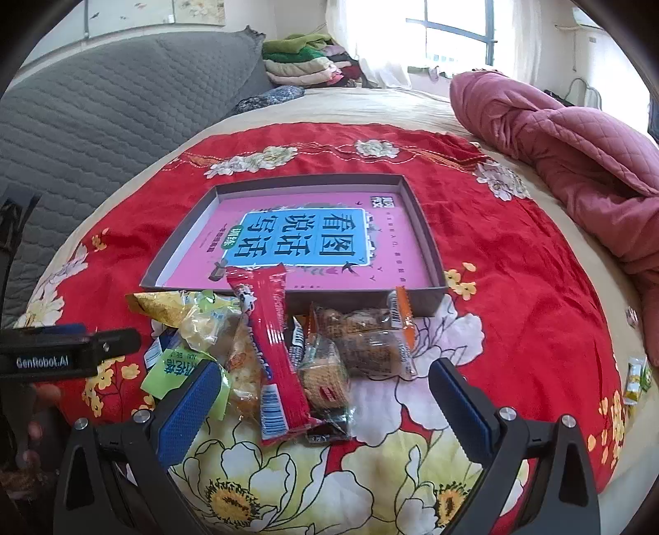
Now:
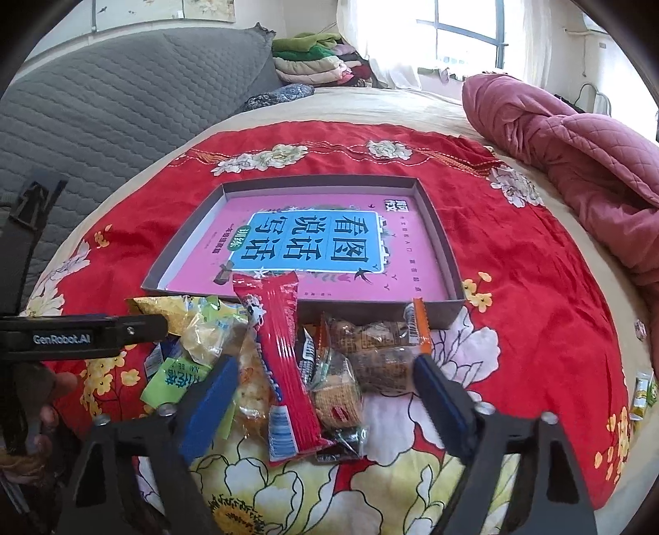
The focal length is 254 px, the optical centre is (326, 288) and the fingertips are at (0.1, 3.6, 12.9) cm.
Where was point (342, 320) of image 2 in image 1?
[329, 309]
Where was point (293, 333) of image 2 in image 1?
[282, 318]
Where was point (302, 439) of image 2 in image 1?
[291, 417]
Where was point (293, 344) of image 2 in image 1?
[282, 329]
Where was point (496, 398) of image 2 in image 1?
[481, 382]
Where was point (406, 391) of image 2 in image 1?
[392, 375]
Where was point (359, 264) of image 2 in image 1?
[346, 258]
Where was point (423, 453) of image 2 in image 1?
[411, 434]
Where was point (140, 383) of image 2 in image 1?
[140, 376]
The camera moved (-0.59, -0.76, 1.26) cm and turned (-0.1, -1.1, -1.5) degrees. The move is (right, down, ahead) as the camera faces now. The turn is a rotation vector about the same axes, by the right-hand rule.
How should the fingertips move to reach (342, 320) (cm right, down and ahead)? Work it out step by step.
In image 1: (329, 309)
Lens distortion: too large to triangulate
Estimated depth ≈ 18.3 cm
Right of the camera = (x − centre x) × depth / focal length = (342 − 326) × 18.3 / 254 = 1.2 cm
Down from the camera = (y − centre y) × depth / focal length = (320 − 288) × 18.3 / 254 = 2.3 cm
Offset = (right, down, depth) − fingertips = (1.2, 2.3, 18.3) − (0.1, 3.6, 12.9) = (1.1, -1.3, 5.4) cm
Between the fingers? no
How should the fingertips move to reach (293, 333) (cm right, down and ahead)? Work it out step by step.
In image 1: (282, 318)
Lens distortion: small
Corrected for the turn = (282, 318) rotated by (0.1, 1.1, 1.5) degrees = (286, 316)
Shift in y = 316 − 333 = -17 px
Pixels from centre = 316 − 288 = 28 px
Depth = (focal length × move down − pixels from centre × move ahead) / shift = (254 × (-0.76) − 28 × 1.26) / (-17) = (-193.04 − 35.28) / (-17) = -228.32 / (-17) = 13.4 cm
Right of the camera = (x − centre x) × depth / focal length = (293 − 326) × 13.4 / 254 = -1.7 cm
Down from the camera = (y − centre y) × depth / focal length = (333 − 288) × 13.4 / 254 = 2.4 cm
Offset = (right, down, depth) − fingertips = (-1.7, 2.4, 13.4) − (0.1, 3.6, 12.9) = (-1.8, -1.2, 0.5) cm
Between the fingers? maybe
